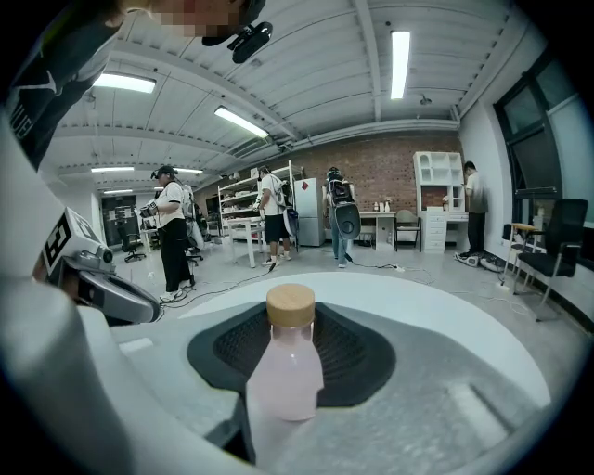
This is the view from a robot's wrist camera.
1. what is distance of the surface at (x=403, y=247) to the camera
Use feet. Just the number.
8.2
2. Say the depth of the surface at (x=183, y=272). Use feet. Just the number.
5.4
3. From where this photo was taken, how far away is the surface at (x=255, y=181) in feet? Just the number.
12.6
